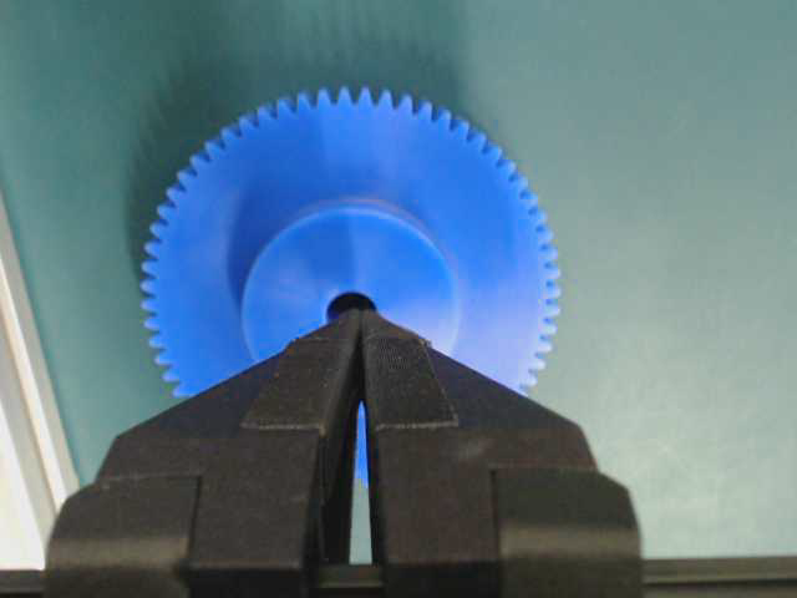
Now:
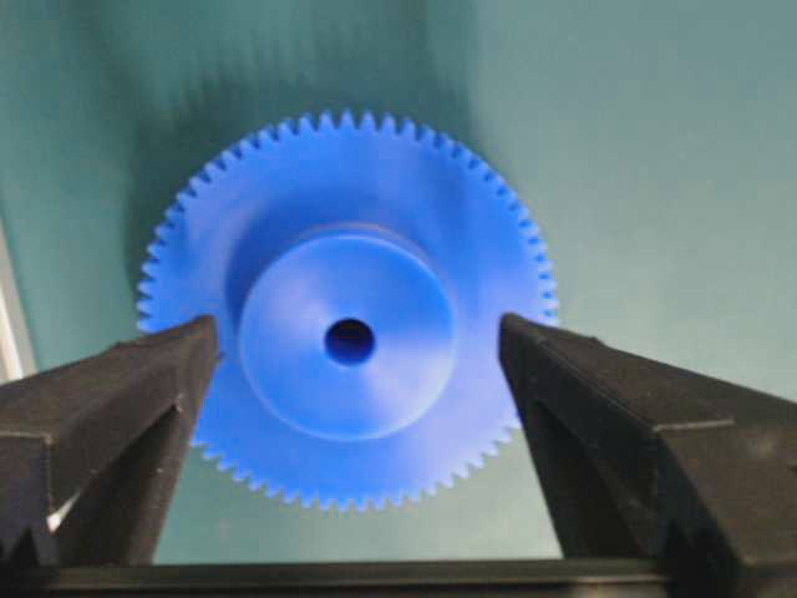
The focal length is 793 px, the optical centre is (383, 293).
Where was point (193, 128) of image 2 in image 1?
[193, 110]
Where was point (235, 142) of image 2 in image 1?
[235, 121]
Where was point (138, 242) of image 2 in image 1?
[141, 222]
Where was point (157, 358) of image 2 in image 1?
on the gripper
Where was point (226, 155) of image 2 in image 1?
[225, 134]
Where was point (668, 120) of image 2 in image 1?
[664, 89]
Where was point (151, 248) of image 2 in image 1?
[153, 228]
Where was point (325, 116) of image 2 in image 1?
[323, 93]
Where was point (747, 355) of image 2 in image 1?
[751, 324]
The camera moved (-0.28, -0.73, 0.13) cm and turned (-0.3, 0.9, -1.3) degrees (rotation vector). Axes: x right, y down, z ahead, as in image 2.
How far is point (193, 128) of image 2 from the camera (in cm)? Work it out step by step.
Match in image 1: (193, 110)
Lens distortion: small
Corrected for the turn = (193, 110) rotated by (0.3, -0.9, 1.3) degrees = (184, 100)
Shift in y = 100 − 128 = -28 px
Pixels from centre = 100 − 293 = -193 px
Depth = (focal length × move down − pixels from centre × move ahead) ÷ shift = (793 × (-0.73) − (-193) × 0.13) ÷ (-28) = (-578.89 − (-25.09)) ÷ (-28) = -553.8 ÷ (-28) = 19.8 cm
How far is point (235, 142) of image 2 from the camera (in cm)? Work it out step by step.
Match in image 1: (235, 121)
Lens distortion: small
Corrected for the turn = (235, 121) rotated by (0.3, -0.9, 1.3) degrees = (226, 113)
Shift in y = 113 − 142 = -29 px
Pixels from centre = 113 − 293 = -180 px
Depth = (focal length × move down − pixels from centre × move ahead) ÷ shift = (793 × (-0.73) − (-180) × 0.13) ÷ (-29) = (-578.89 − (-23.4)) ÷ (-29) = -555.49 ÷ (-29) = 19.2 cm
